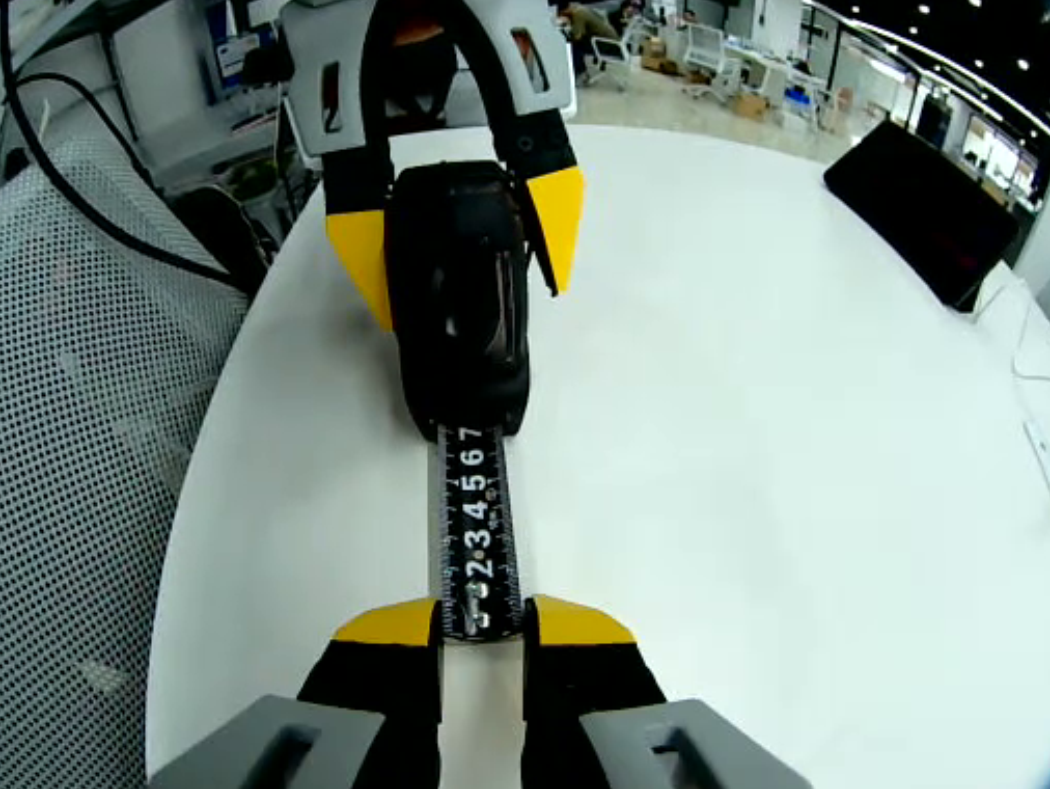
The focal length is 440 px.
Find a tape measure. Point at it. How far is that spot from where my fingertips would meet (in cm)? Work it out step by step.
Where the fingertips would meet: pixel (496, 582), depth ≈ 12.5 cm
Tape measure: pixel (482, 582), depth ≈ 12.1 cm
Forward = object depth - fingertip depth = 12.1 - 12.5 = -0.4 cm
Right of the fingertips ≈ -0.4 cm
Down from the fingertips ≈ -0.3 cm
Total distance = √(forward² + right² + down²) = √((-0.4)² + (-0.4)² + (-0.3)²) = 0.6 cm
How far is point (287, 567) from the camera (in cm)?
13.9
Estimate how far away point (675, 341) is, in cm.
20.1
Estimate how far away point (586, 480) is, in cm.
15.8
